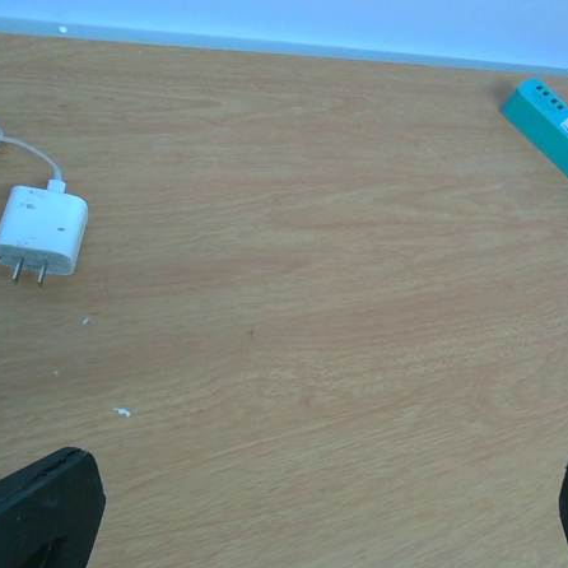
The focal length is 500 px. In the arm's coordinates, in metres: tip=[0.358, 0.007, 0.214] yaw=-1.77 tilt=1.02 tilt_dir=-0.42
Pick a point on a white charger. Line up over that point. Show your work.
White charger: pixel (40, 236)
Spot straight below the gripper: (203, 550)
Error right in the image ≈ -0.118 m
Error up in the image ≈ 0.155 m
Image right, in the arm's axes = (cos(yaw), sin(yaw)) = (cos(-1.77), sin(-1.77)) = (-0.198, -0.980)
Image up, in the arm's axes = (-sin(yaw), cos(yaw)) = (0.980, -0.198)
Move = error right · image right + error up · image up = -0.118 · (-0.198, -0.980) + 0.155 · (0.980, -0.198) = (0.175, 0.085) m
Target = tip + move = (0.358, 0.007) + (0.175, 0.085) = (0.533, 0.092) m
Distance to move = √(0.175² + 0.085²) = 0.195 m
Lined up already (within 0.02 m)? 0.195 ≥ 0.02, so no
